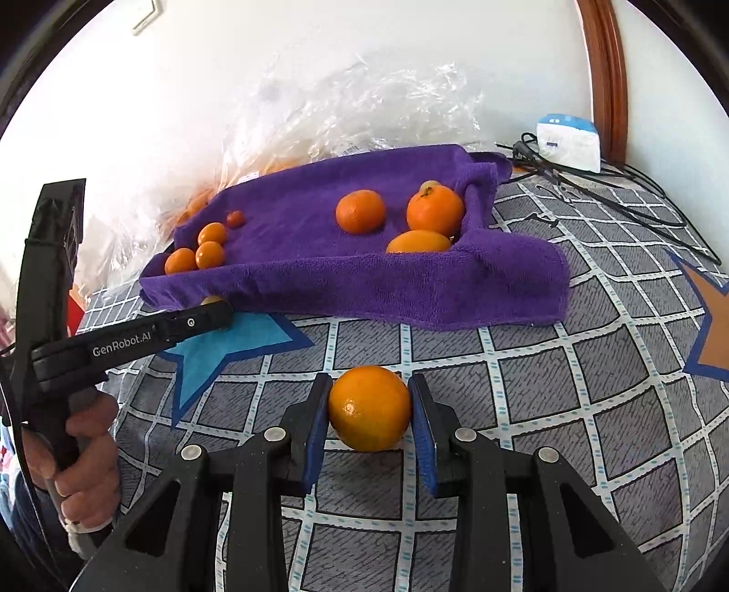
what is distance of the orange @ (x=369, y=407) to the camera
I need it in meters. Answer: 0.095
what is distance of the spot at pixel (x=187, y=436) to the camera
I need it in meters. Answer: 0.132
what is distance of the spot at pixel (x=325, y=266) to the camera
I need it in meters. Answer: 0.155
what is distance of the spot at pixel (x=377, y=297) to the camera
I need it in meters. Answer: 0.155
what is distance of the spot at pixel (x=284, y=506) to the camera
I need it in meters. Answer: 0.100
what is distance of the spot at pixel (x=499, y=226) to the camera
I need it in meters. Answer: 0.199
